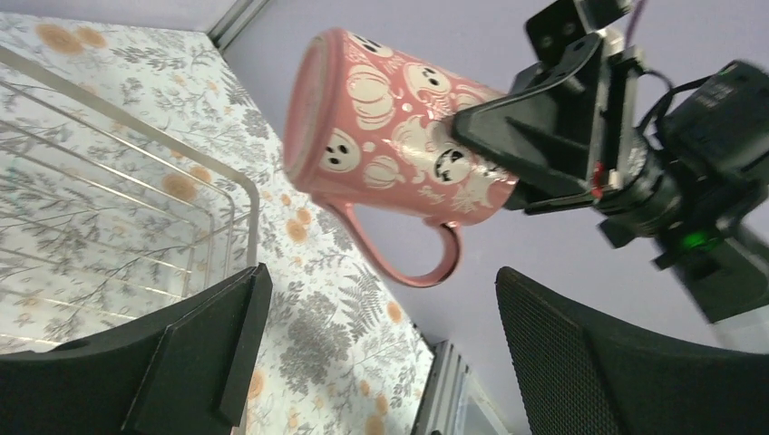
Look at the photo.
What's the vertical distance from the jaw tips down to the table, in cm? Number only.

30.3

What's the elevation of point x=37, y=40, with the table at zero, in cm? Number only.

0.0

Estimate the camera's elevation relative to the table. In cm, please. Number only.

38.0

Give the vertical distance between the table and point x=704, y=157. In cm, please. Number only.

44.4

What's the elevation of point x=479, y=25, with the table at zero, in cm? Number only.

36.2

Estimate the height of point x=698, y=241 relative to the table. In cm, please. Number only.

41.9

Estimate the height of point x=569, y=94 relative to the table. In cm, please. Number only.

39.4

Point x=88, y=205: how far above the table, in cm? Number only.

0.0

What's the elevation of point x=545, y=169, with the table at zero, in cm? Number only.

36.6

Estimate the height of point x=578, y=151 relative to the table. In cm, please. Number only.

38.3

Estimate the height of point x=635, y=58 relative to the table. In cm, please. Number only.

43.3

